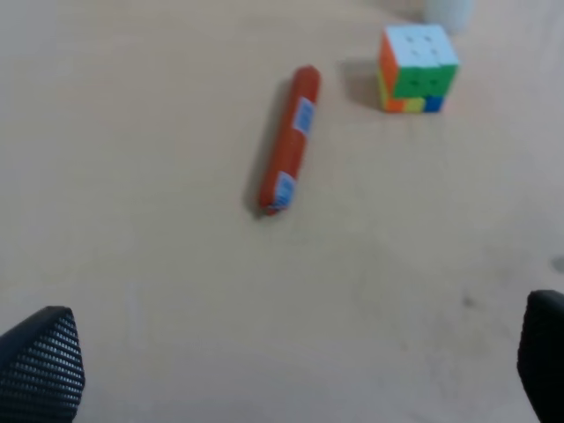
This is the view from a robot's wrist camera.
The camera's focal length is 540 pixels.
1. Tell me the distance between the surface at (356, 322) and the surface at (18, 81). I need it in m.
Roughly 0.379 m
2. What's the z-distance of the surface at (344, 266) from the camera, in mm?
Roughly 406 mm
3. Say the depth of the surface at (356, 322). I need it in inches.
Roughly 15.0 in
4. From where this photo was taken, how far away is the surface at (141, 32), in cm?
Roughly 55.6 cm
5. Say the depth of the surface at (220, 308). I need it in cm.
Roughly 38.1 cm
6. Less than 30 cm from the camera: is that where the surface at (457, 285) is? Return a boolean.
False
